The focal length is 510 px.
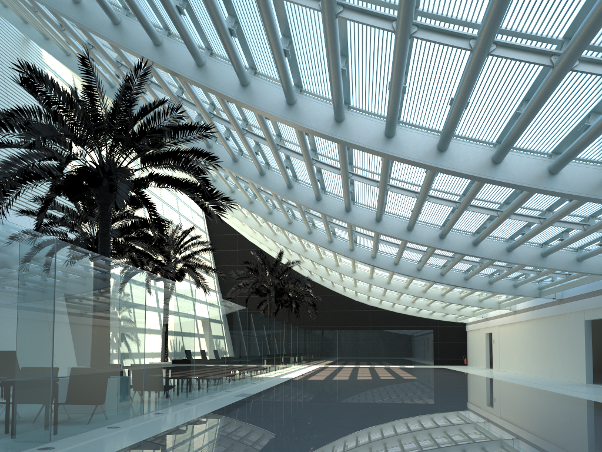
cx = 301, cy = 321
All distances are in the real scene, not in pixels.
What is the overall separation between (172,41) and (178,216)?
2540 cm

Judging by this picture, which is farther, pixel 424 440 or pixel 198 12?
pixel 198 12

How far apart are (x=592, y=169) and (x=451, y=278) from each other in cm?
1217

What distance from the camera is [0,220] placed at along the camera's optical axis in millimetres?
5699

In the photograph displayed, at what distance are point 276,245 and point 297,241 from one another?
4859mm

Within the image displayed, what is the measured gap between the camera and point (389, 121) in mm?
8524

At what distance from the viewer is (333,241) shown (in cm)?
2139

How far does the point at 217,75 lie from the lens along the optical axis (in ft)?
31.4

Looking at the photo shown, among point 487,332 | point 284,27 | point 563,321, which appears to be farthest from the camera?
point 487,332

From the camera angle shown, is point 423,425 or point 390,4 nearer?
point 390,4

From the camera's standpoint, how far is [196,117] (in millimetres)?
14451

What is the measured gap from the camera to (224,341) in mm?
14940

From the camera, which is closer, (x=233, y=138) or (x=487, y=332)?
(x=233, y=138)

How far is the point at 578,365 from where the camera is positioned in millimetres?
18790

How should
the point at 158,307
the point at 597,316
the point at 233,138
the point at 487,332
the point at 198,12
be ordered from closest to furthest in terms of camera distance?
the point at 198,12 < the point at 158,307 < the point at 233,138 < the point at 597,316 < the point at 487,332

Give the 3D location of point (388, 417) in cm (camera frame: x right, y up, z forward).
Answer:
(162, -177, 944)

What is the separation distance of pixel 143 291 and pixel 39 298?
307 cm

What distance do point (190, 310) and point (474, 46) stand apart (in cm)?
812

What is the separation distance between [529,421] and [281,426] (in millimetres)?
4339

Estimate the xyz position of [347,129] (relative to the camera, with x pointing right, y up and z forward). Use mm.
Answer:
(831, 3450, 9233)

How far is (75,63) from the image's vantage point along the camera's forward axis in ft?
54.4

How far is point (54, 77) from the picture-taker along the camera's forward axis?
2150cm

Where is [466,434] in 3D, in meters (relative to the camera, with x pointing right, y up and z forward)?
(2.44, -1.67, 7.56)
